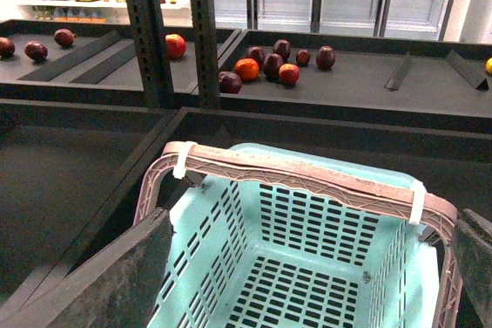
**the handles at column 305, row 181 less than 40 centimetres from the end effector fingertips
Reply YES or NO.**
YES

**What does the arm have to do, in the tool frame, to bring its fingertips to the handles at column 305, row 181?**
right by 1.4 centimetres, down by 10.3 centimetres, forward by 16.1 centimetres

